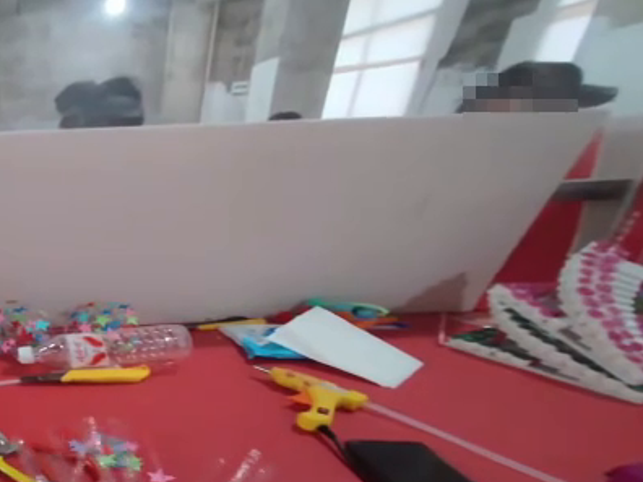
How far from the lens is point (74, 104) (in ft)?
3.969

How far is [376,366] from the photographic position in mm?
794

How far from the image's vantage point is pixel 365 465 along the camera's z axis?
54.9cm

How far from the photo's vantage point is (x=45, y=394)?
556mm

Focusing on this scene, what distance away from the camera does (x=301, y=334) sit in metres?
0.830

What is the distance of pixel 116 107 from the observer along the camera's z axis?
1.254 m

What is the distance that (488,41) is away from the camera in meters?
6.363

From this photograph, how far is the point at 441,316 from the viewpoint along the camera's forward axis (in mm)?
1107
